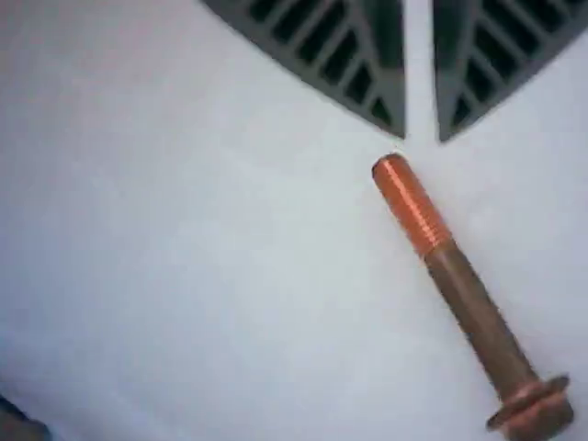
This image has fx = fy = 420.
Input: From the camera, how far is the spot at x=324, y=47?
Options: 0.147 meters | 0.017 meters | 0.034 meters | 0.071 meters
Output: 0.071 meters
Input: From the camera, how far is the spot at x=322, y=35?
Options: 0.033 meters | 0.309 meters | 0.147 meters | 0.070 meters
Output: 0.070 meters
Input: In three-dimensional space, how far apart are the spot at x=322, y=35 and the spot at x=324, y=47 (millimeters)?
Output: 2 millimeters
